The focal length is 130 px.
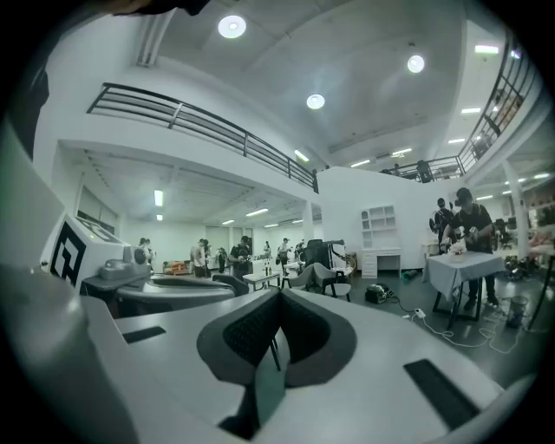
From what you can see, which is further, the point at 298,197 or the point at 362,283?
the point at 298,197

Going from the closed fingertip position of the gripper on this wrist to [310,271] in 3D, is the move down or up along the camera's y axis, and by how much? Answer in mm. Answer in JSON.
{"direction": "down", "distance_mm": 663}

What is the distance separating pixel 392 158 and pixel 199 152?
9.894 m

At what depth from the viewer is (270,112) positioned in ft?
13.337

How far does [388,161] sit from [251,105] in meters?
8.490

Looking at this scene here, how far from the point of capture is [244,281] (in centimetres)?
253.6

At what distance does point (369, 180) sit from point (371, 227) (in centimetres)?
153.2

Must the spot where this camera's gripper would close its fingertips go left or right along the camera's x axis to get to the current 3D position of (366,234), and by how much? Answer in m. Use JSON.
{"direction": "right", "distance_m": 2.707}

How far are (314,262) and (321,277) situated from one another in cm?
94.7

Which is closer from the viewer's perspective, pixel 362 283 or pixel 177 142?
pixel 177 142

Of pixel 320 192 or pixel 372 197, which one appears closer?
pixel 372 197

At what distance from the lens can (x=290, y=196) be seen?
12.066 feet

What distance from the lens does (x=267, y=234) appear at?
265.25 inches

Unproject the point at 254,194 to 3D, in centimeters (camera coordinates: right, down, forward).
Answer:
(-71.9, -83.0, 369.9)

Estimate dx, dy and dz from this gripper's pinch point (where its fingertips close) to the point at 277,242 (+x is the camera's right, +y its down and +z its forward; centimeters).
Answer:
(-11.5, 91.3, 652.1)

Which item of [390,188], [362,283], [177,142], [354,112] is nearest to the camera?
[177,142]

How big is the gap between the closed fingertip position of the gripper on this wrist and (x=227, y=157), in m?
2.613

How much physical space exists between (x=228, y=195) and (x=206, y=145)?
2.097 m

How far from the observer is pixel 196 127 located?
204.2cm

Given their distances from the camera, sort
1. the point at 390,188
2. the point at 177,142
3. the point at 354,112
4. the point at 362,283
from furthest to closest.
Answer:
the point at 354,112
the point at 390,188
the point at 362,283
the point at 177,142

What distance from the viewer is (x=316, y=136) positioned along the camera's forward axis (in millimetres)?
5637

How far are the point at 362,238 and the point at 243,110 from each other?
5.557 meters

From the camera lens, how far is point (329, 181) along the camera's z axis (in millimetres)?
4645

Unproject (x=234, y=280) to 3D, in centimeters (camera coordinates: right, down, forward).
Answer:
(-48.0, 61.2, 130.2)

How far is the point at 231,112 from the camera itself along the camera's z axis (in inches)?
117.94

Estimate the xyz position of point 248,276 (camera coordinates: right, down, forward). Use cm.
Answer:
(-66.9, 114.0, 268.6)

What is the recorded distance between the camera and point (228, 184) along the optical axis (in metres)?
3.193
